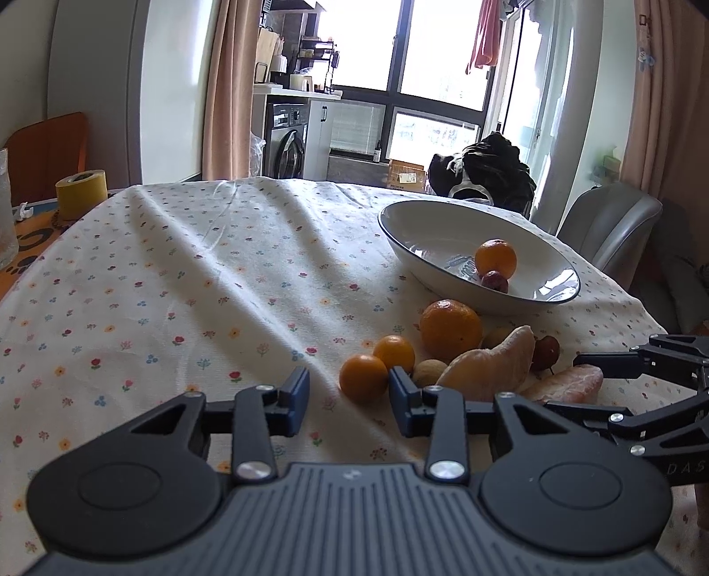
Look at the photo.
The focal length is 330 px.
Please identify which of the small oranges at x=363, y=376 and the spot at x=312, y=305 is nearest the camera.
the small oranges at x=363, y=376
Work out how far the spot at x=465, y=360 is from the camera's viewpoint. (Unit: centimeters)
13.9cm
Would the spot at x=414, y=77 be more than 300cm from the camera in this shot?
no
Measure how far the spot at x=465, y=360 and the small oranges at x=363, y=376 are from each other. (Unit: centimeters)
4.9cm
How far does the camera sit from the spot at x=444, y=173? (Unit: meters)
1.187m
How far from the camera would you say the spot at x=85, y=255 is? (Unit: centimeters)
23.5cm
